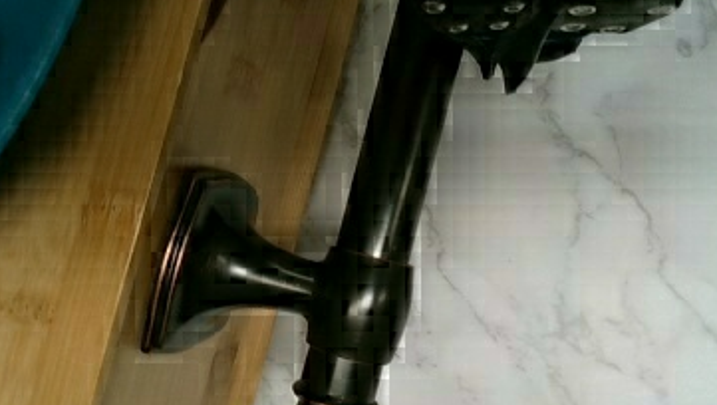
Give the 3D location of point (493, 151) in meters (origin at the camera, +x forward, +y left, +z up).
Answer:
(0.251, -0.056, 0.021)

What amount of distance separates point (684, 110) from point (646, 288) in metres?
0.07

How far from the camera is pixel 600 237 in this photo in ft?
0.79

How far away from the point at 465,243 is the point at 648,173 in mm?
76

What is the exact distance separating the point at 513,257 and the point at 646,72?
0.09m

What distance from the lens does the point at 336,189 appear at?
0.27 m

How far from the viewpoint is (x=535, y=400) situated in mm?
245

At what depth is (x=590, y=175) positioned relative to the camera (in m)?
0.24

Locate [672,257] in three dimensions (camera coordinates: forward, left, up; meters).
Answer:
(0.236, -0.122, -0.021)

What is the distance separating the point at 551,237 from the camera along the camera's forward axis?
0.804ft

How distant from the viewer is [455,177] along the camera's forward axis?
25.4cm

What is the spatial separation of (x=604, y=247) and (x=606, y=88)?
6.3 cm

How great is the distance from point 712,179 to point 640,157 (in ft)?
0.09

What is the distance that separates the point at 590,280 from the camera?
0.793 feet

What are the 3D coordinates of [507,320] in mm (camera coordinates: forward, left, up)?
(248, -60, -48)

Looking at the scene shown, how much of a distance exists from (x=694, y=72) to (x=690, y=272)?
7.8 cm

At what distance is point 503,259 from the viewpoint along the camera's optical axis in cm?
24.9

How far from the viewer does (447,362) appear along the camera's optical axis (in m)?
0.25
